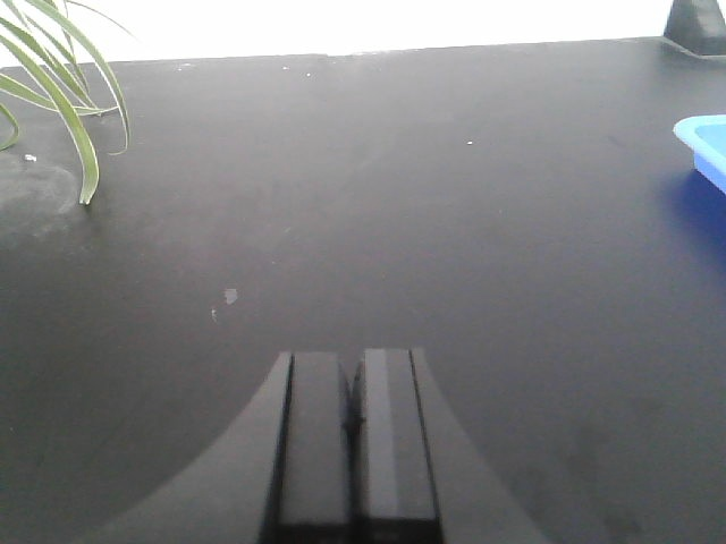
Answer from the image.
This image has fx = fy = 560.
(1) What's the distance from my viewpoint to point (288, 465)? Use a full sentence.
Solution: The range from the camera to point (288, 465) is 8.4cm.
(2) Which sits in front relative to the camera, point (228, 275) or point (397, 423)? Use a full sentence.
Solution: Comparing point (228, 275) with point (397, 423), the nearer to the camera is point (397, 423).
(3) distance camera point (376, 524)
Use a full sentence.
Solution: The depth of point (376, 524) is 7.2cm.
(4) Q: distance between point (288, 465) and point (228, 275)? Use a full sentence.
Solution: From point (288, 465) to point (228, 275) it is 29.1cm.
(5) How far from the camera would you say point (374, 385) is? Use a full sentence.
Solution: Looking through the camera, point (374, 385) is about 9.9cm away.
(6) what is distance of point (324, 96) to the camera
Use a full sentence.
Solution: Relative to the camera, point (324, 96) sits at a depth of 62.5cm.
